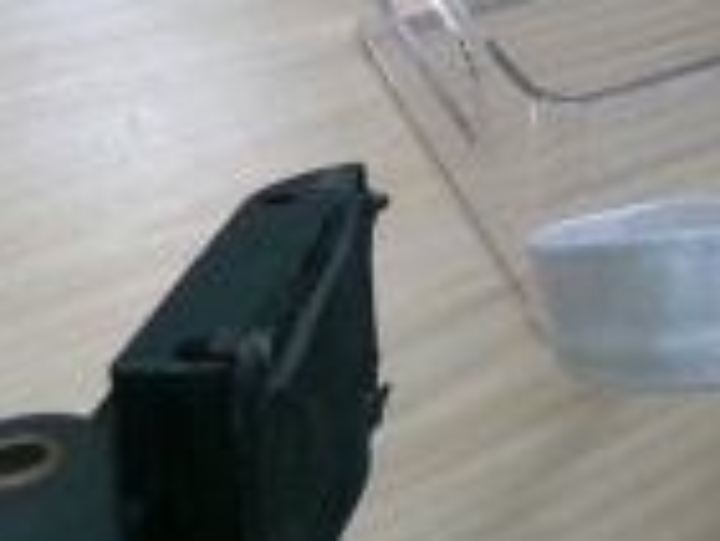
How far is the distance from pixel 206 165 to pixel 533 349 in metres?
0.116

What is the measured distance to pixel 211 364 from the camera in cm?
7.4

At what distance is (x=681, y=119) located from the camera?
322 millimetres

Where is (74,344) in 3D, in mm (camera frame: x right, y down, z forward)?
(-68, 17, 294)

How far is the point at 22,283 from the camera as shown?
12.24 inches

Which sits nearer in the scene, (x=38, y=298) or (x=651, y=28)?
(x=38, y=298)

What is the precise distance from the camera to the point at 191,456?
7.5 centimetres

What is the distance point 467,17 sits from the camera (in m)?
0.250

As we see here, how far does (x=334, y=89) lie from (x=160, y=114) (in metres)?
0.053

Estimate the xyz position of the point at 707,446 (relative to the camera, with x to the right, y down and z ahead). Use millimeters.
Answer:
(80, 41, 250)

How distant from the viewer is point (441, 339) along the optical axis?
0.924 ft

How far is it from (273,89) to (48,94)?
0.069 meters

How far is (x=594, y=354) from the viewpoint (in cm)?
18.2

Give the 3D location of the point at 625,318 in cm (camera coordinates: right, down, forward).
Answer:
(4.2, 0.8, 17.2)

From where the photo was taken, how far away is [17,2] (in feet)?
1.325

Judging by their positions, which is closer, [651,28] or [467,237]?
[467,237]

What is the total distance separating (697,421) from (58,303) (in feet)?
0.537

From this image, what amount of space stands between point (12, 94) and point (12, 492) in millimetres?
317

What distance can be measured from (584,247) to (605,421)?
0.304 ft

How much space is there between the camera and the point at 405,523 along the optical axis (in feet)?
0.815
